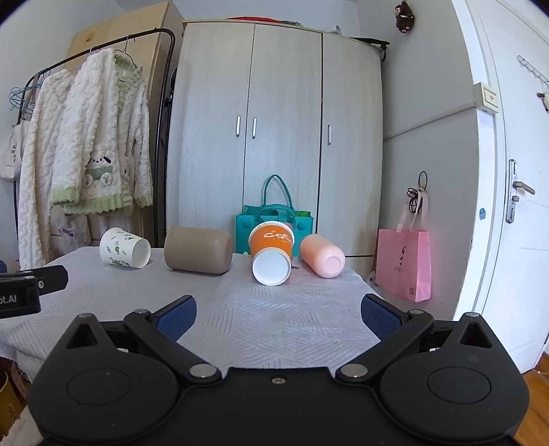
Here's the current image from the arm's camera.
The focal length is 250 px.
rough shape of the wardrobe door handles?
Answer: Thin vertical bars
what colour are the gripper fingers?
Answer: The gripper fingers are black.
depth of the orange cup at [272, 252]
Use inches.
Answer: 15.0
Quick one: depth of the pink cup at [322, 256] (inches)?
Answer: 16.8
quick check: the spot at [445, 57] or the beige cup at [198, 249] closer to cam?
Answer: beige cup at [198, 249]
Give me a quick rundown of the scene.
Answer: Several cups lie on their sides on a light cloth-covered surface, with black gripper fingers at the bottom of the view. Behind them are a tall wardrobe, a rack of hanging clothes and a couple of bags. A door stands on the right.
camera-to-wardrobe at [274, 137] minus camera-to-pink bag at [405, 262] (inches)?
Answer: 7.5
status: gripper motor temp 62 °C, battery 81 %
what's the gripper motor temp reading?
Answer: 62 °C
